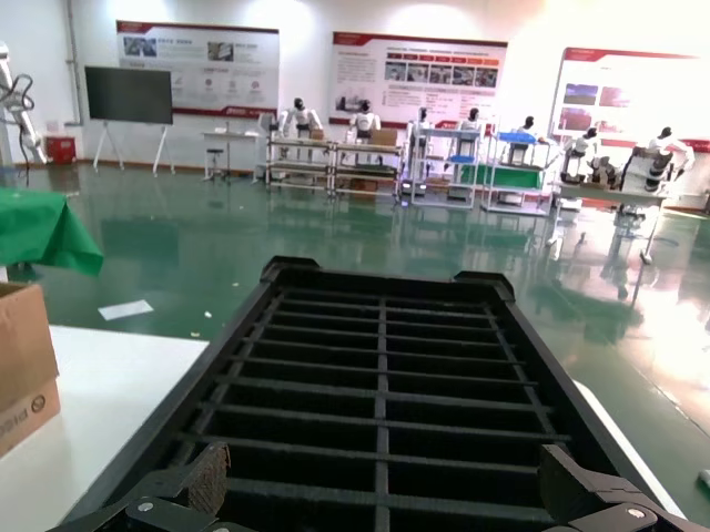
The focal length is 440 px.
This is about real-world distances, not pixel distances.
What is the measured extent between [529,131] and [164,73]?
5.18 metres

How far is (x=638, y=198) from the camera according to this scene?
12.013 feet

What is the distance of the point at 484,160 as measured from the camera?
228.68 inches

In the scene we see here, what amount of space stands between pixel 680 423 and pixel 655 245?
151.94 inches

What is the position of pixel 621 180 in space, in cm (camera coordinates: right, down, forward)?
(234.2, -78.6, 381.5)

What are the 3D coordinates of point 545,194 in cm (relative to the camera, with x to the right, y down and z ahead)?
(262.9, -104.0, 605.9)

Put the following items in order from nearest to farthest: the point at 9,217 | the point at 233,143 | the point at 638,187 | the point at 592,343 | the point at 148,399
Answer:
the point at 148,399, the point at 9,217, the point at 592,343, the point at 638,187, the point at 233,143

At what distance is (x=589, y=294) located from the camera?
3.31m

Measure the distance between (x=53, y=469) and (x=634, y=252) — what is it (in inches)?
210.99

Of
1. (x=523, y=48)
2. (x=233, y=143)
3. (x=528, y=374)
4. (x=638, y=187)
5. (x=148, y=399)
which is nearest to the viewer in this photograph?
(x=528, y=374)

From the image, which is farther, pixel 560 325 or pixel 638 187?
pixel 638 187

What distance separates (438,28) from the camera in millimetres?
5951

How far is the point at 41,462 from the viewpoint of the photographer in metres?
0.44

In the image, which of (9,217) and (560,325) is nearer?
(9,217)

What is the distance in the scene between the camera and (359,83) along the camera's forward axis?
6.26 meters

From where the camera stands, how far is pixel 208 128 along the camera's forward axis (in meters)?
6.63

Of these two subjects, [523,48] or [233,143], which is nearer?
[523,48]

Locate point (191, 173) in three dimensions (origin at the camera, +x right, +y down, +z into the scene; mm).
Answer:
(-2646, -1522, 6908)

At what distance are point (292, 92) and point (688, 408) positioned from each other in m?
6.02

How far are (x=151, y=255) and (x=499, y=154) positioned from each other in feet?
14.60

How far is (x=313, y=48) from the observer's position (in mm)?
6210

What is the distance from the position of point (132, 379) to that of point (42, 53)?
24.411 ft

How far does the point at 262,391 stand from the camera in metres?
0.37
